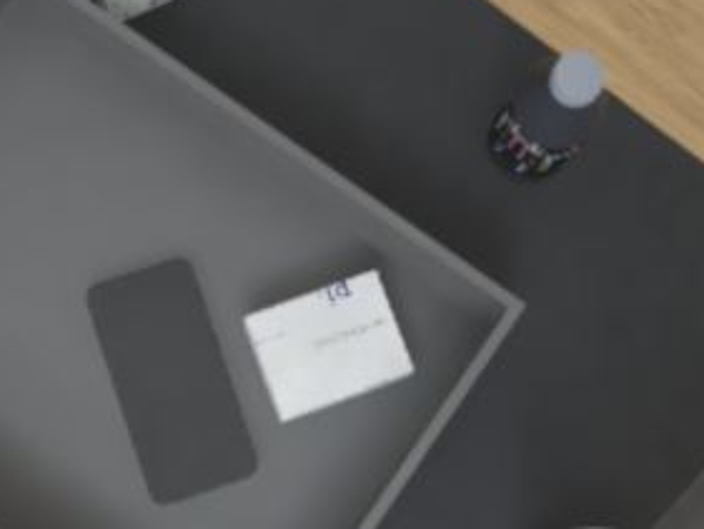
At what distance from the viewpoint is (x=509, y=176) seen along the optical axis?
100.1 centimetres

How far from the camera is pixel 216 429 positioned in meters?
0.941

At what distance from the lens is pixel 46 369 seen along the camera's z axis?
94.6 centimetres

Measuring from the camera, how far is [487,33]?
102.6 cm

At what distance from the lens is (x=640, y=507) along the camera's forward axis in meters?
0.970

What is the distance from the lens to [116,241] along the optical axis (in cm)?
96.8

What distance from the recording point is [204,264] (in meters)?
0.971

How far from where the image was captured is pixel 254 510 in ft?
3.089
